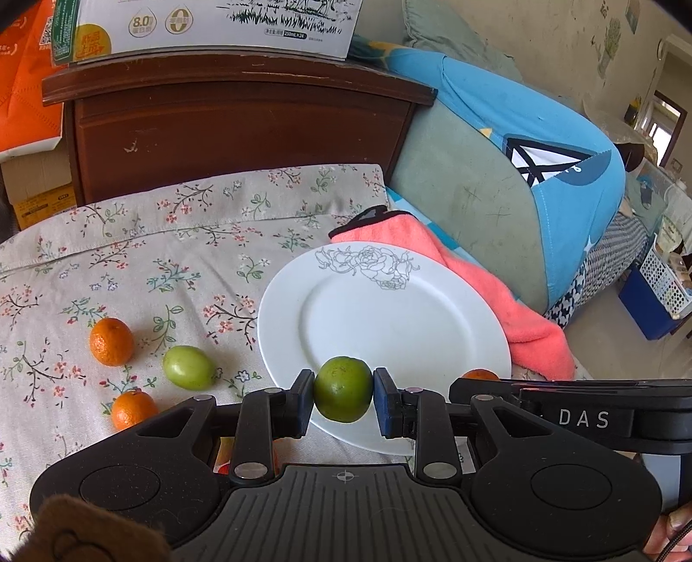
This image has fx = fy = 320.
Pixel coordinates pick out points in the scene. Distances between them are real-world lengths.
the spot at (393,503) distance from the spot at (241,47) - 16.2in.
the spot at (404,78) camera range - 15.0in.
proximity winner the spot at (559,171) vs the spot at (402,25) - The spot at (559,171).
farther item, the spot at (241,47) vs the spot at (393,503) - The spot at (241,47).
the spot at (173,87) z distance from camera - 9.1in.
